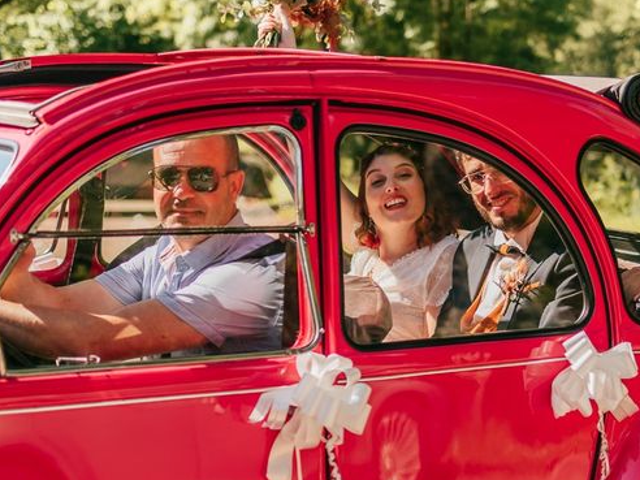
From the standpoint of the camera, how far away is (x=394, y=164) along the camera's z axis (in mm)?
3083

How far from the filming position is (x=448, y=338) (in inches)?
117

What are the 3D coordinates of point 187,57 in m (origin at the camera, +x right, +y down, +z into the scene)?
(-0.40, -0.55, 3.45)

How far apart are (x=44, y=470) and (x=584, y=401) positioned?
1.42 m

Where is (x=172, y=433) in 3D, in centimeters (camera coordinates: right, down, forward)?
(-34, 45, 263)

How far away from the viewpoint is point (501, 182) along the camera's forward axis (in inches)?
122

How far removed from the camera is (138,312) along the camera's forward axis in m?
2.87

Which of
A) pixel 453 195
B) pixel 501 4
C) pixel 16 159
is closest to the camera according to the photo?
pixel 16 159

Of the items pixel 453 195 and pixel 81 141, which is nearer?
pixel 81 141

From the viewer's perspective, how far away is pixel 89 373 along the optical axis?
2586 millimetres

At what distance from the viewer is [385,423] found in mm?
2847

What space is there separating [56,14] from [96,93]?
20.6 metres

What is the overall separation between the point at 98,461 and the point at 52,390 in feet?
0.62

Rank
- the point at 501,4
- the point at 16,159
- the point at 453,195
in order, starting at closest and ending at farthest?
1. the point at 16,159
2. the point at 453,195
3. the point at 501,4

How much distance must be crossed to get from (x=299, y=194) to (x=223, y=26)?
699 inches

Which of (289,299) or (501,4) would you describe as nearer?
(289,299)

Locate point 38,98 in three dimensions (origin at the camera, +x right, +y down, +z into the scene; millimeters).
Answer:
(-886, -446, 3597)

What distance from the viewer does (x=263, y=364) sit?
277 cm

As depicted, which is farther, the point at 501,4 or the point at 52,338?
the point at 501,4

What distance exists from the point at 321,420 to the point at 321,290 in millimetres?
328

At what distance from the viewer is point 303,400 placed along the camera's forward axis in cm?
272

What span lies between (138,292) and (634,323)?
1.39 meters

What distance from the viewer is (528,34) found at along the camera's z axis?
26798 millimetres
